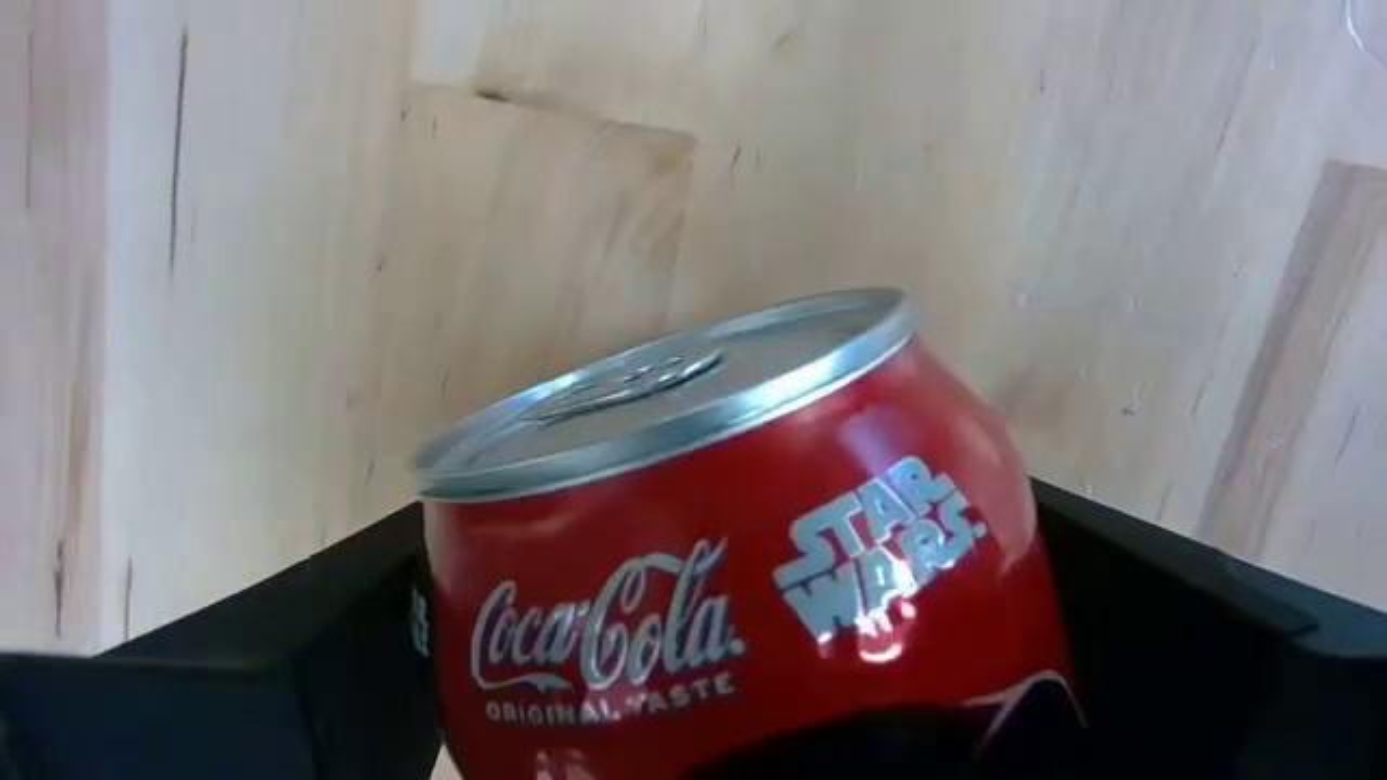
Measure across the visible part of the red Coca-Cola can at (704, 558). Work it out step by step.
Actual size: about 6.2 cm
Edge pixels: (433, 584), (1033, 527)
Apparent size = sqrt((1033 - 433)^2 + (584 - 527)^2) = 603 px
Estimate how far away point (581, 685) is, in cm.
6.0
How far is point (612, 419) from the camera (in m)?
0.07
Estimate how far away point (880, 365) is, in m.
0.07
